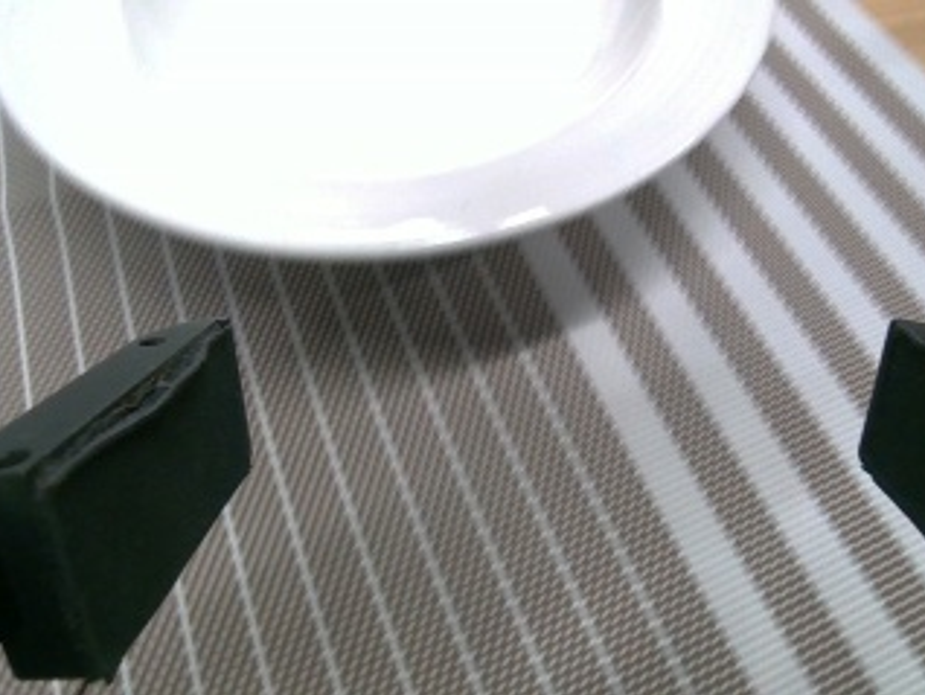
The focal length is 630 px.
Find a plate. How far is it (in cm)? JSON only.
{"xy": [379, 117], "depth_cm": 18.6}
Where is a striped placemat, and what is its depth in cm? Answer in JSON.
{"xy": [525, 492], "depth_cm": 14.2}
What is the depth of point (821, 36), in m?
0.212
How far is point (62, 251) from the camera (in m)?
0.169
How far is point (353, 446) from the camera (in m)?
0.147
